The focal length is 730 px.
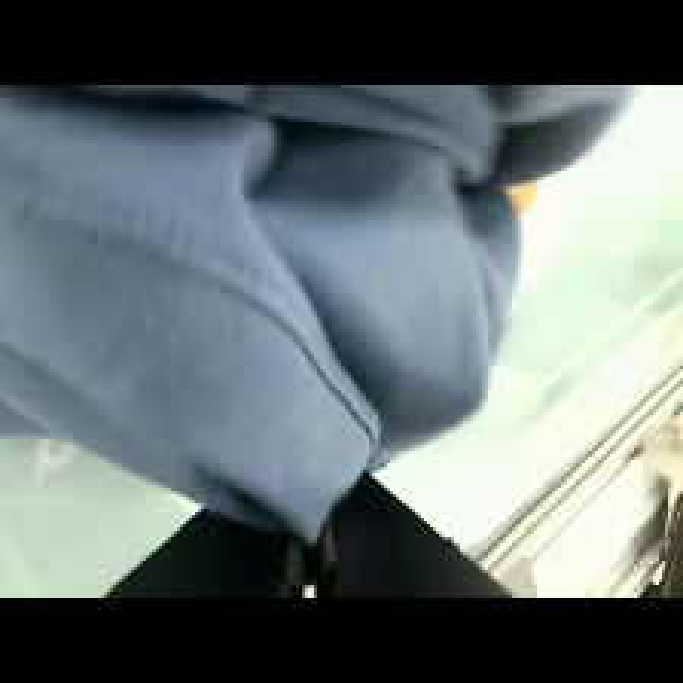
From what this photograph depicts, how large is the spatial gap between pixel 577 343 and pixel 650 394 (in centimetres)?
12.1

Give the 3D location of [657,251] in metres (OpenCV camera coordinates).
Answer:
(0.195, -0.059, 0.422)

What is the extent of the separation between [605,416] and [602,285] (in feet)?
0.295

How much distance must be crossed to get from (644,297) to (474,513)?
171 millimetres

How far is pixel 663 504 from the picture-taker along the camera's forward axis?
0.548m

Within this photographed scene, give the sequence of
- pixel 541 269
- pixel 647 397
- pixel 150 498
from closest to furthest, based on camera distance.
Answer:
pixel 150 498
pixel 541 269
pixel 647 397

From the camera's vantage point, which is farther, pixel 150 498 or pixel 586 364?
pixel 586 364

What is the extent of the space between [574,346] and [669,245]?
10.1cm

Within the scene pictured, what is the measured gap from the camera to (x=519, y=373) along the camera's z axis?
0.359 m

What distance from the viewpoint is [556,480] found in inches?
16.39

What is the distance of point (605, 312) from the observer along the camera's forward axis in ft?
1.315

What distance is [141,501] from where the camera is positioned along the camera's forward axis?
0.735 ft

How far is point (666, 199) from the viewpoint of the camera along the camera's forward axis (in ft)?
1.349

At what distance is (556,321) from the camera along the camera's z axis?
0.368 m

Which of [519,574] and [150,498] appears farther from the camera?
[519,574]

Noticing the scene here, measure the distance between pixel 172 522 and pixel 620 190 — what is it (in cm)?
28.1

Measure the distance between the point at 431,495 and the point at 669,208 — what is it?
0.224 m

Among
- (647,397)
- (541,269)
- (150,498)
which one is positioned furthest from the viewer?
(647,397)

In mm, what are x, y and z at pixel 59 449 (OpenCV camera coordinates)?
(-71, 26, 200)

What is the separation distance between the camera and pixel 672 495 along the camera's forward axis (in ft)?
1.823

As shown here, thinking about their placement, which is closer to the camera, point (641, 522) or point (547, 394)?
point (547, 394)

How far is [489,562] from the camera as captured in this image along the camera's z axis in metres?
0.387

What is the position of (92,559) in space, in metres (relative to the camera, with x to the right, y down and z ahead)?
(-0.067, 0.061, 0.218)
